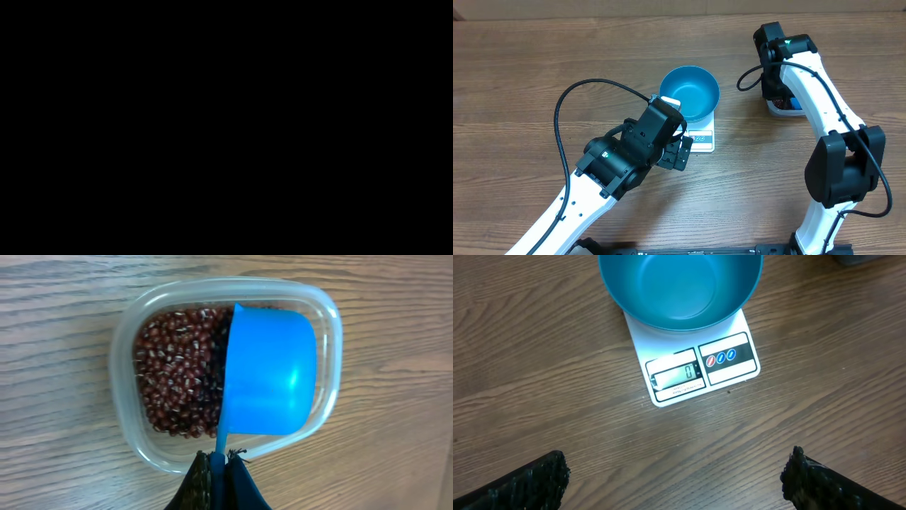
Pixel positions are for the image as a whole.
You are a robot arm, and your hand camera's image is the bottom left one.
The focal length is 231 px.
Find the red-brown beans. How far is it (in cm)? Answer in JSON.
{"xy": [177, 376], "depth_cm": 15.0}
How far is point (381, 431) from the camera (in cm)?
34.9
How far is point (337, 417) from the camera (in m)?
0.301
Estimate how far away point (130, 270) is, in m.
0.170
